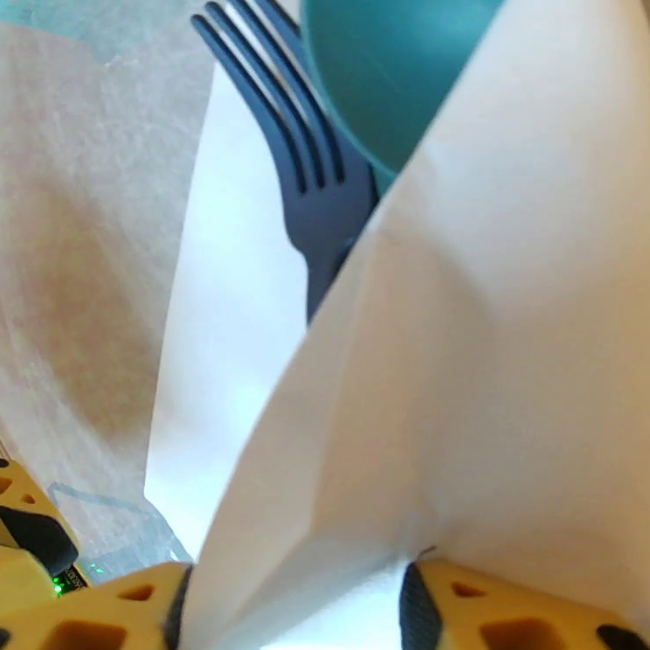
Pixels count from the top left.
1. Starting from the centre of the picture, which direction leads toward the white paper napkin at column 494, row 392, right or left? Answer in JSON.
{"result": "right"}
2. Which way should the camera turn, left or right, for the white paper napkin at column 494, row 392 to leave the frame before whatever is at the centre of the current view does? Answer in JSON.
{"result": "left"}
